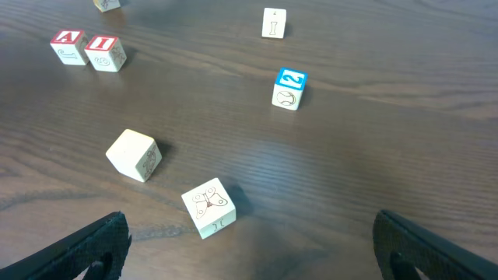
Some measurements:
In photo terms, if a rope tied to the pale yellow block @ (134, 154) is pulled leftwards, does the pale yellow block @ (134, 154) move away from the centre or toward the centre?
away from the centre

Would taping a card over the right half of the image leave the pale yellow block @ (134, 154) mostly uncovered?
yes

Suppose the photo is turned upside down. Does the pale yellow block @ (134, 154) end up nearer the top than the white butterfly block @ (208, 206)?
no

